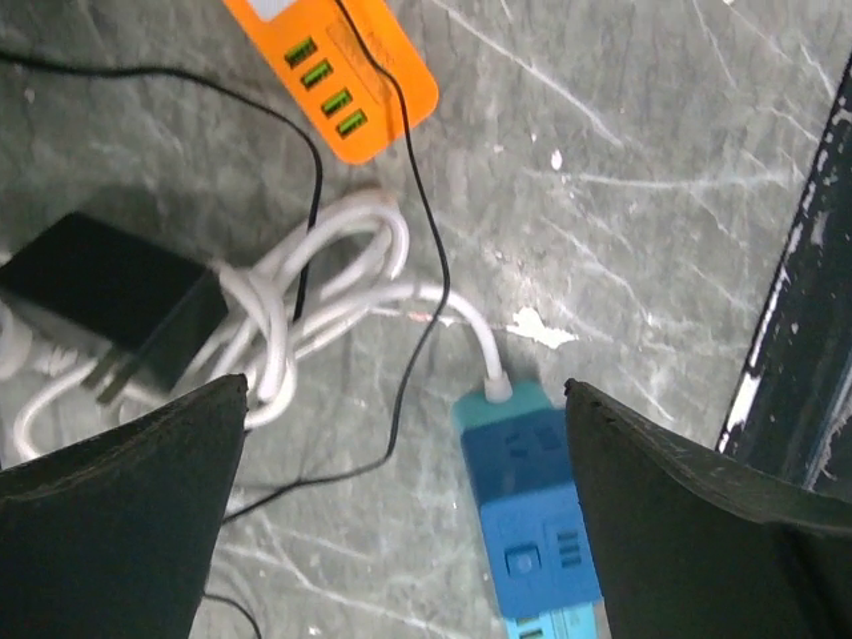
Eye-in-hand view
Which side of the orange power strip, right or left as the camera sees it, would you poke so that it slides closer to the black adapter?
right
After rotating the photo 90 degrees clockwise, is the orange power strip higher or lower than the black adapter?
lower
